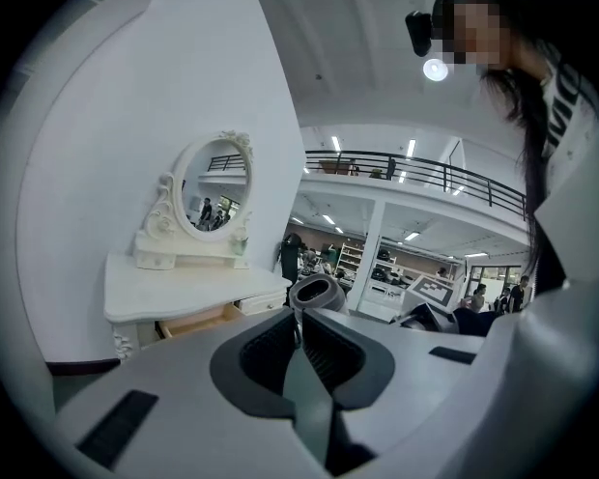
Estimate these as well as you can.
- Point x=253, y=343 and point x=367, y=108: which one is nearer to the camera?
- point x=253, y=343
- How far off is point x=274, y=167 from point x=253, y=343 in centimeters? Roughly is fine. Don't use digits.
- one hundred twenty-nine centimetres
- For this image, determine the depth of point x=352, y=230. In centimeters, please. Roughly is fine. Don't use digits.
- five hundred seventy-seven centimetres
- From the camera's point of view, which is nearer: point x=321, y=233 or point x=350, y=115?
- point x=350, y=115
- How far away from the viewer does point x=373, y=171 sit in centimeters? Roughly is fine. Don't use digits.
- three hundred nineteen centimetres
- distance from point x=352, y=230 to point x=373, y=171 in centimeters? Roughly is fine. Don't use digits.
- two hundred ninety-one centimetres
